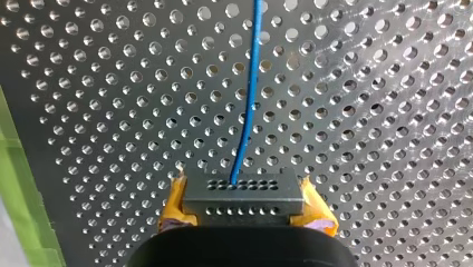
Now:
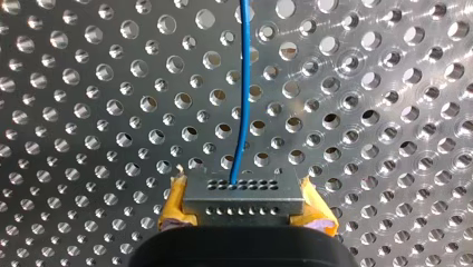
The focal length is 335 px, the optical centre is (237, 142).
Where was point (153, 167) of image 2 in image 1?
[214, 141]
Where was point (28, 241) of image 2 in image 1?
[112, 196]
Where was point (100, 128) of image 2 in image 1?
[178, 112]
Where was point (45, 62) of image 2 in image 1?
[142, 64]
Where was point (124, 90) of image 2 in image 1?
[198, 85]
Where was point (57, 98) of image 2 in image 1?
[148, 90]
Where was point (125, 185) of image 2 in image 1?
[191, 154]
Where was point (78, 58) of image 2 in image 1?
[167, 61]
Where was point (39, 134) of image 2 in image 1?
[131, 115]
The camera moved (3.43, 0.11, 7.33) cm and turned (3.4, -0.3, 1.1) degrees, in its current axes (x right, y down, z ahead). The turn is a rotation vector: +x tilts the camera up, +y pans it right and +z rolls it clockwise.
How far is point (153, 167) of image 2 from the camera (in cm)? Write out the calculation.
Same point in image 1: (214, 141)
Lens distortion: small
Corrected for the turn = (214, 141) rotated by (-3.4, 0.3, -1.1) degrees = (216, 161)
Shift in x = 216 - 153 = 63 px
Pixels from centre = 216 - 237 = -21 px
Depth = (focal length * move right - pixels from centre * move ahead) / shift = (335 * 3.43 - (-21) * 7.33) / 63 = (1149.05 - (-153.93)) / 63 = 1302.98 / 63 = 20.7 cm
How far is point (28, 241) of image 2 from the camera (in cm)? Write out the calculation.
Same point in image 1: (112, 196)
Lens distortion: small
Corrected for the turn = (112, 196) rotated by (-3.4, 0.3, -1.1) degrees = (114, 219)
Shift in x = 114 - 28 = 86 px
Pixels from centre = 114 - 237 = -123 px
Depth = (focal length * move right - pixels from centre * move ahead) / shift = (335 * 3.43 - (-123) * 7.33) / 86 = (1149.05 - (-901.59)) / 86 = 2050.64 / 86 = 23.8 cm
